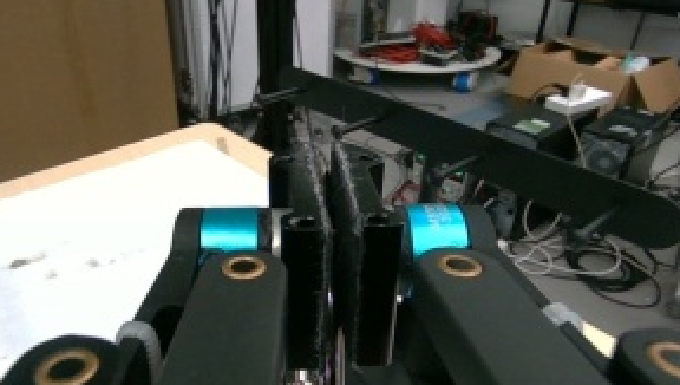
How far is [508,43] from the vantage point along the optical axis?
125.29 inches

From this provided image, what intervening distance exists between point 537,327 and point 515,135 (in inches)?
61.64

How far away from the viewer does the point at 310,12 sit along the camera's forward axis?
2.333 meters

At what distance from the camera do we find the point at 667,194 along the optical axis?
1.891 meters

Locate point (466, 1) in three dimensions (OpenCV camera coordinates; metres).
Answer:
(0.800, -1.231, 3.478)

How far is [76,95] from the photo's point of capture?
1.763 metres

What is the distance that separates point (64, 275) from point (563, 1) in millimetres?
3151

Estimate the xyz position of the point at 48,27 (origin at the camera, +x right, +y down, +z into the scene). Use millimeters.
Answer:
(-967, -551, 1623)

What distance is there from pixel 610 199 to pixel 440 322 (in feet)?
0.662

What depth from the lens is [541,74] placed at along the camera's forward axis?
249.9 cm

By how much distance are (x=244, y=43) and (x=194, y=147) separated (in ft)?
3.713

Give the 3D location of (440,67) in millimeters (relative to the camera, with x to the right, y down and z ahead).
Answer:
(527, -669, 2869)

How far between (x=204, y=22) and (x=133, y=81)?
34.5 centimetres

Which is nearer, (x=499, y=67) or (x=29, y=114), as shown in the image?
(x=29, y=114)

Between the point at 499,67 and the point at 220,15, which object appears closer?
the point at 220,15

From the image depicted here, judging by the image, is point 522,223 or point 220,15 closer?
point 220,15

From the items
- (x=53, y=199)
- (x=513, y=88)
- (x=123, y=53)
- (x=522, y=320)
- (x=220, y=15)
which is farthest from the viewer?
(x=513, y=88)

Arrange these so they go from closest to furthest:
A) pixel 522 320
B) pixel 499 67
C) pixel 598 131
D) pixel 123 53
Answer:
pixel 522 320 < pixel 598 131 < pixel 123 53 < pixel 499 67

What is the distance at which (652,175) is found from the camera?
6.700 feet

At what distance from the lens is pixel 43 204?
0.546 m

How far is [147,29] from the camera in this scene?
1826mm

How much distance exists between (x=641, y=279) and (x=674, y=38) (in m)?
1.743

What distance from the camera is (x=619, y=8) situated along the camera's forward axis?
110.16 inches
